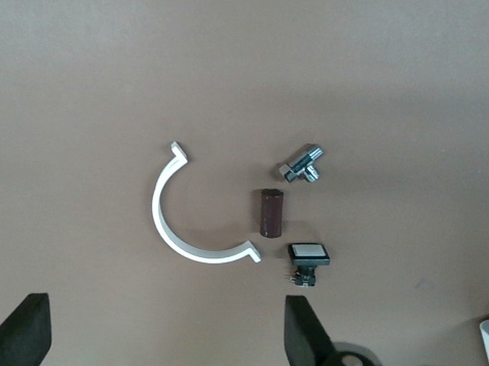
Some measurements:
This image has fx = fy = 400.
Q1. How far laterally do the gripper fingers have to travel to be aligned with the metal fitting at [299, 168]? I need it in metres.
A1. right by 0.148m

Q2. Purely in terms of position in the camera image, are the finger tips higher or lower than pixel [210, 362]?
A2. higher

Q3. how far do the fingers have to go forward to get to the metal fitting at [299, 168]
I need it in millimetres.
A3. 354mm

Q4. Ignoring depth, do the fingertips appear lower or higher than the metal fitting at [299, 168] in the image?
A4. lower

